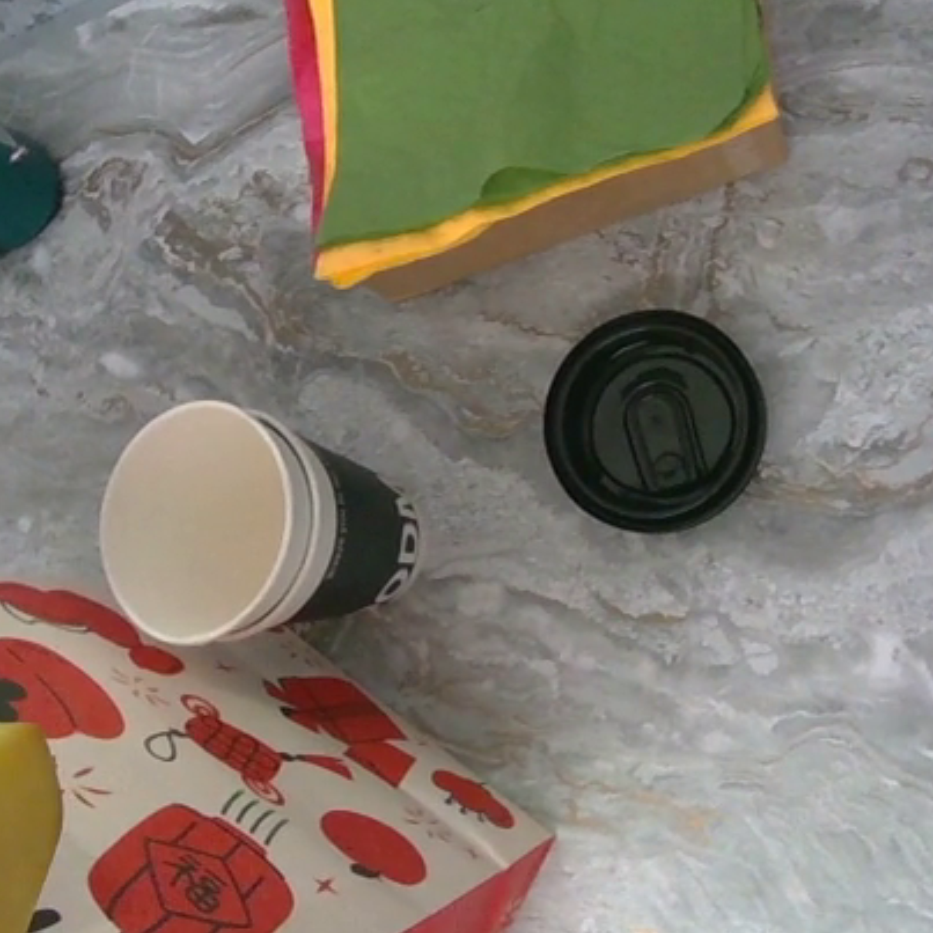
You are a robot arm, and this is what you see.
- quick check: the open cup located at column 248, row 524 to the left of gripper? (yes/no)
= Yes
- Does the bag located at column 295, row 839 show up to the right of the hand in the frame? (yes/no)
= No
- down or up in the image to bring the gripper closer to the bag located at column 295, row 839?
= down
